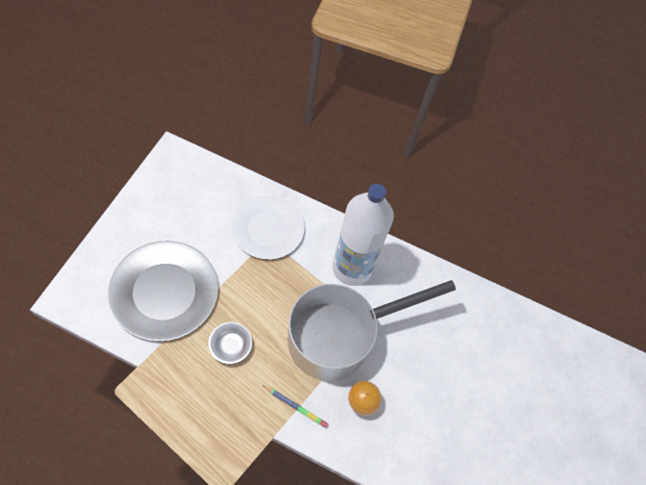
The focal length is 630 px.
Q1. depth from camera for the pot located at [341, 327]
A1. ~1.30m

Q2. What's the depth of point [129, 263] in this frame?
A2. ~1.31m

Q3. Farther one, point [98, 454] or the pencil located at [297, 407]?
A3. Point [98, 454]

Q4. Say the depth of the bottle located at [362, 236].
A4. ~1.15m

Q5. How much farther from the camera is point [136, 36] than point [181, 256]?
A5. ~1.09m

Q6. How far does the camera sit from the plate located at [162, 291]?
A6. ~1.30m

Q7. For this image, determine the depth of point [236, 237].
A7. ~1.36m

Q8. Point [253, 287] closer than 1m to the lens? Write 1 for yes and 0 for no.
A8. 0

